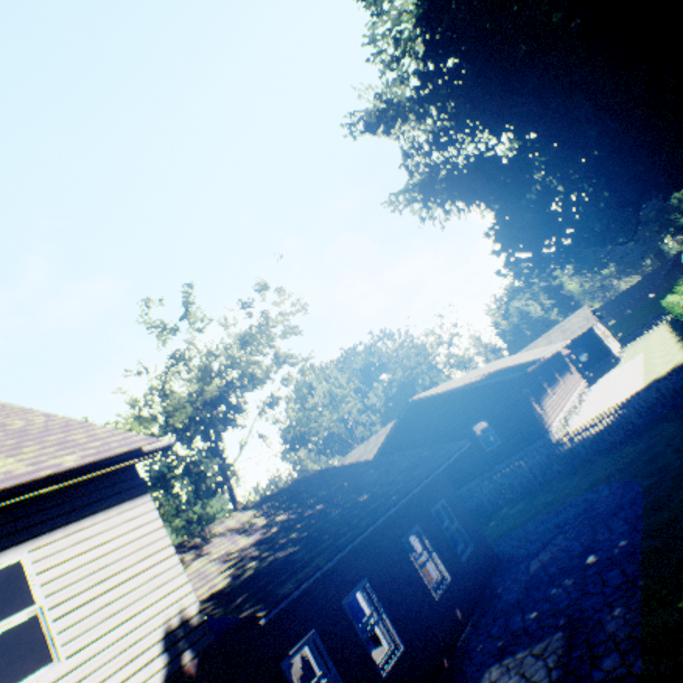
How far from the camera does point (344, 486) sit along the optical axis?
15620mm

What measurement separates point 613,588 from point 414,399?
1968 cm

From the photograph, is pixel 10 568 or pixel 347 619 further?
pixel 10 568

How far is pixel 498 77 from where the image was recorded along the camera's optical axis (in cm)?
2530

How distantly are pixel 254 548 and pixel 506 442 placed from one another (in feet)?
63.3

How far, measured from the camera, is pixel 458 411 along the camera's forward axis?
94.9 ft

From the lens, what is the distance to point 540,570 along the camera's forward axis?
44.0ft

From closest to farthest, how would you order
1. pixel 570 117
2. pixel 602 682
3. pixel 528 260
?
1. pixel 602 682
2. pixel 570 117
3. pixel 528 260

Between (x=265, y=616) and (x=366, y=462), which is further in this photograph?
(x=366, y=462)

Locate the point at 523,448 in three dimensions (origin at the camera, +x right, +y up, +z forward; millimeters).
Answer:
(9883, -5648, 27201)

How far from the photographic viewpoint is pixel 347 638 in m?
10.6

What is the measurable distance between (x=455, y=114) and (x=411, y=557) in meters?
24.8

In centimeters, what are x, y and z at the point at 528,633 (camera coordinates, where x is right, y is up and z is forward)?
(386, -592, 1073)

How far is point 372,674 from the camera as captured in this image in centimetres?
1047

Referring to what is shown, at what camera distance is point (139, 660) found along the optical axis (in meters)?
7.81

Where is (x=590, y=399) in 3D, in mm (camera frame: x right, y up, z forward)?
(19385, -4296, 38543)

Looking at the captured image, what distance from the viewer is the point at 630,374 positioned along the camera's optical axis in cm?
3668

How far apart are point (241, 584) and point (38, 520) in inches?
146

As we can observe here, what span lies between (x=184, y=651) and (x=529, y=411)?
76.1 feet

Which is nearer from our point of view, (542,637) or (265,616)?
(265,616)

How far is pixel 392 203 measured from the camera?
33.3 metres

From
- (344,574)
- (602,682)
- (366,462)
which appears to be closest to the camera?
(602,682)

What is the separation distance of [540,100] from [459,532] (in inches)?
869
